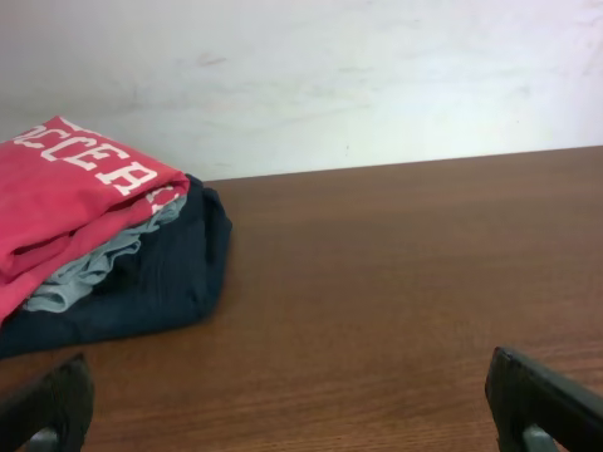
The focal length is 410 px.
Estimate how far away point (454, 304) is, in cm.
35.7
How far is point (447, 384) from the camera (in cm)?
28.6
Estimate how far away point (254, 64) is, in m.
0.549
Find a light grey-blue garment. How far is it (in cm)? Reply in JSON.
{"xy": [78, 271], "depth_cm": 32.6}
